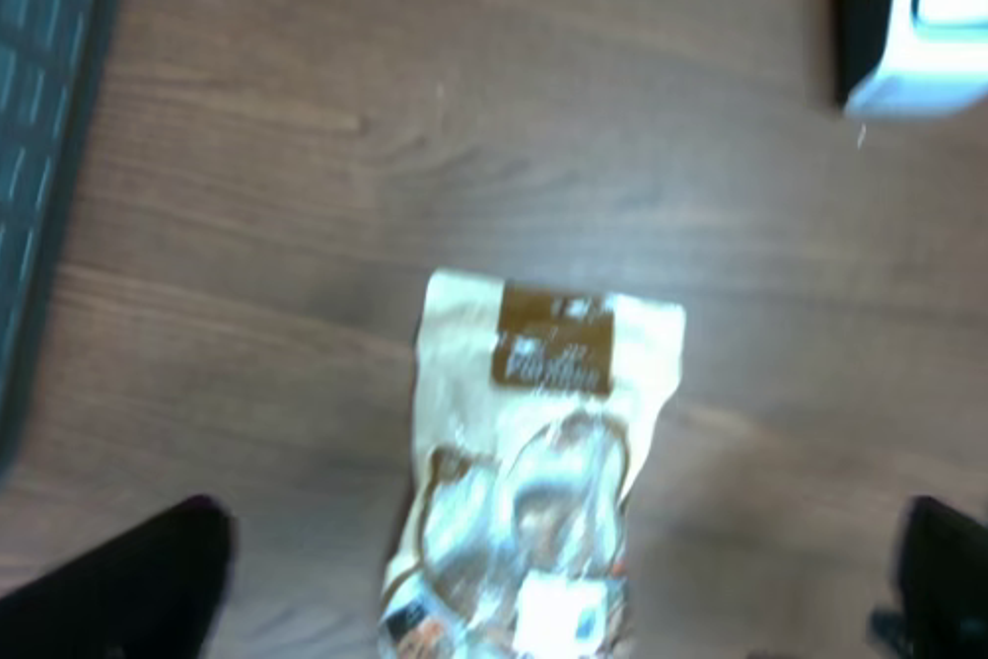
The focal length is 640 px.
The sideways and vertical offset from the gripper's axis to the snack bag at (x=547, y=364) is 0.3 centimetres to the left and 12.1 centimetres down.
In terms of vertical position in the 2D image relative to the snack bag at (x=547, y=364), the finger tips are further down.
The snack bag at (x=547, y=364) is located 27.6 centimetres from the end effector's fingertips.
